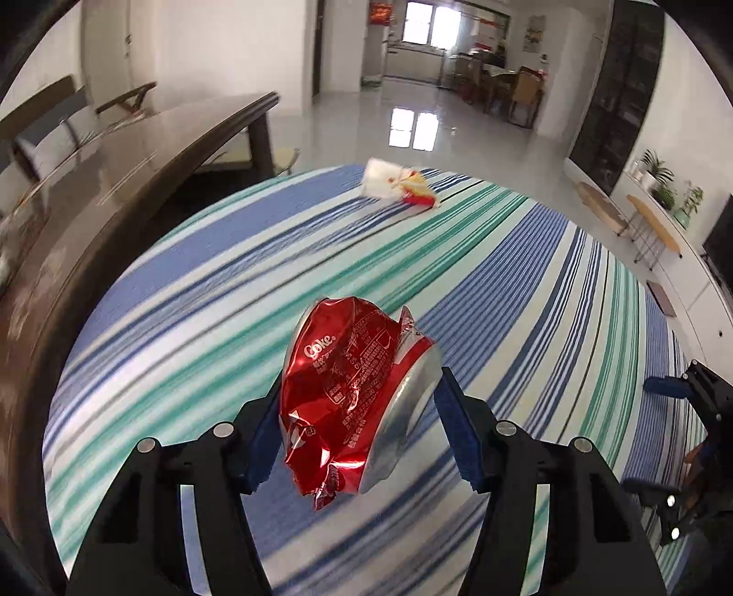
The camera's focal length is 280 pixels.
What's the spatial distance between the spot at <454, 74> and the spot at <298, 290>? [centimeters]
550.1cm
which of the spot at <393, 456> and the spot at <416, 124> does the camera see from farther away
the spot at <416, 124>
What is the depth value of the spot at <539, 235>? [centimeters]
25.7cm
